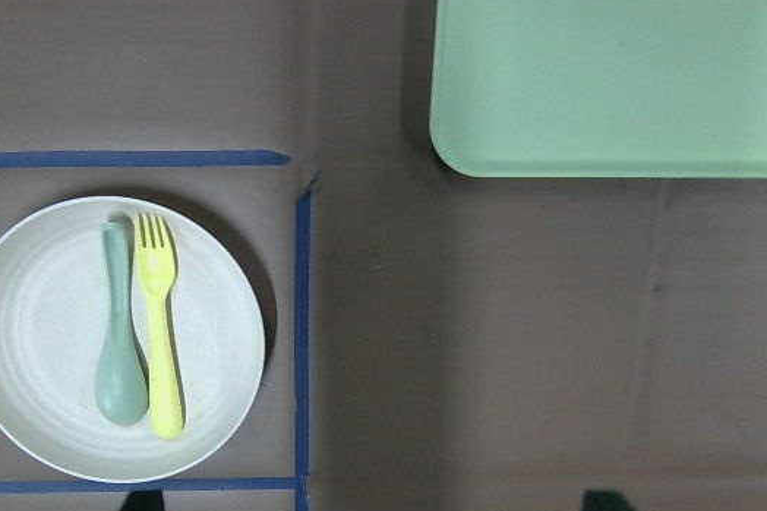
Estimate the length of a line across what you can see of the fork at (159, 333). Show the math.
True size ≈ 16.3 cm
Edge pixels: (153, 215), (166, 439)
Size in pixels = √((166 - 153)² + (439 - 215)²) = 224 px
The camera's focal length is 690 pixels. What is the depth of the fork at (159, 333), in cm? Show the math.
Distance = focal length · true size / size in pixels = 690 · 16.3 / 224 = 50.2 cm
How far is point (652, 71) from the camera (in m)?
0.434
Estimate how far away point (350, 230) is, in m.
0.467
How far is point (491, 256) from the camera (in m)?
0.470
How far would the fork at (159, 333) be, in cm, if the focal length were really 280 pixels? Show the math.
Distance = focal length · true size / size in pixels = 280 · 16.3 / 224 = 20.4 cm
